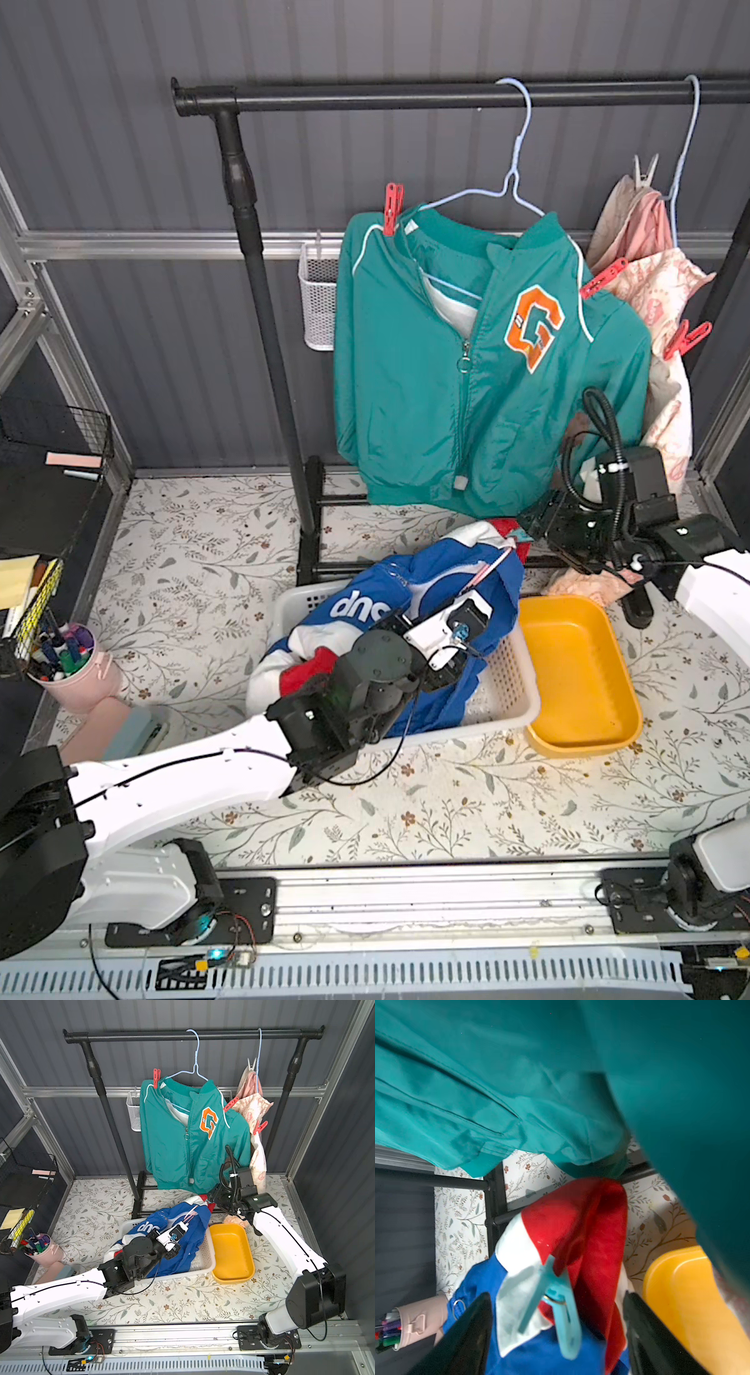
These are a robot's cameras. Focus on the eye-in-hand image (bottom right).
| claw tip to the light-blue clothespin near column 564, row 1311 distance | 1.3 in |
